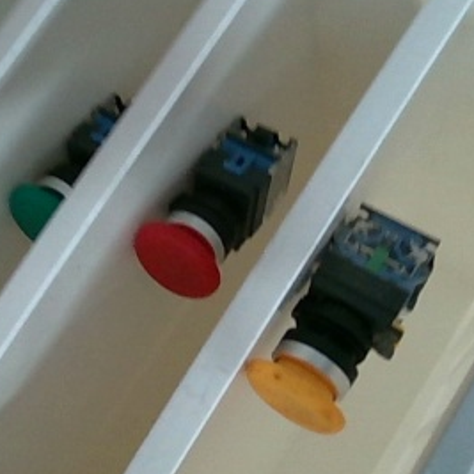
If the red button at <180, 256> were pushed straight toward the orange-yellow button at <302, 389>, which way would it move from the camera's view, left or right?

right

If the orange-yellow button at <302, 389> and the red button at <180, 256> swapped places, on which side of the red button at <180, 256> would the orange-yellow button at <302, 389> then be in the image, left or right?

left

